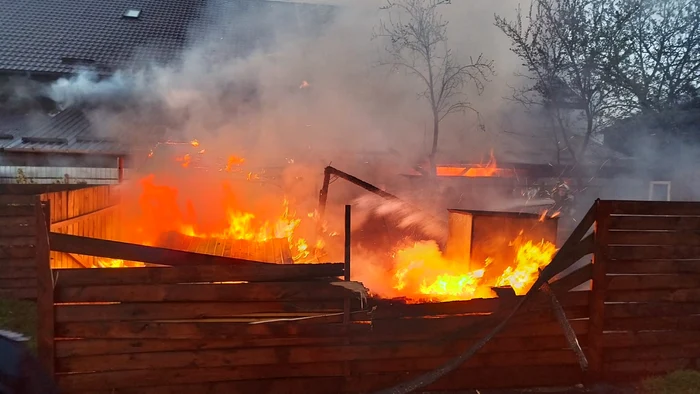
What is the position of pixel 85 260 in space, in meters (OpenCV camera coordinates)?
(-3.71, 0.89, 6.68)

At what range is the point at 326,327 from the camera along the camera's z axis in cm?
368

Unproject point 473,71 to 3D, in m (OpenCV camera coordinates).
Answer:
(3.59, -3.65, 13.84)

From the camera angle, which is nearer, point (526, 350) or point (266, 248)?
point (526, 350)

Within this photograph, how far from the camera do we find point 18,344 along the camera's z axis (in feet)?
9.77

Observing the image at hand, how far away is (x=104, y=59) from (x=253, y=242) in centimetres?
1024

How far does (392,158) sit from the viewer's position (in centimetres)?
1291

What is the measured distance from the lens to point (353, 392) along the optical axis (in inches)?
149

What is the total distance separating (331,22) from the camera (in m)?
14.9

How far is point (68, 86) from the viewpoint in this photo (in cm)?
1384

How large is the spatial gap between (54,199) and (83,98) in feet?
30.5

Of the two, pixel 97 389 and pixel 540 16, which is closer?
pixel 97 389

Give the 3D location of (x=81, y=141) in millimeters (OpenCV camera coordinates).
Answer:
(-6540, -1352, 11594)

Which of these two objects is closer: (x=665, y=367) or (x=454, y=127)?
(x=665, y=367)

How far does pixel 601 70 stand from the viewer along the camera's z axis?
39.5 ft

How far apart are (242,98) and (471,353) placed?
34.0 ft

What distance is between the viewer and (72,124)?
1252 cm

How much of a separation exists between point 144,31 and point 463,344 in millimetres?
16589

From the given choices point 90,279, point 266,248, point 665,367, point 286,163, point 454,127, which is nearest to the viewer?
point 90,279

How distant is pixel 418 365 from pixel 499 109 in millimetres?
13143

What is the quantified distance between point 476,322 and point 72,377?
309cm

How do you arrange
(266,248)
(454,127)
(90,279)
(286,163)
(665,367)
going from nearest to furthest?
(90,279)
(665,367)
(266,248)
(286,163)
(454,127)

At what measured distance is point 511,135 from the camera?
15.7 meters
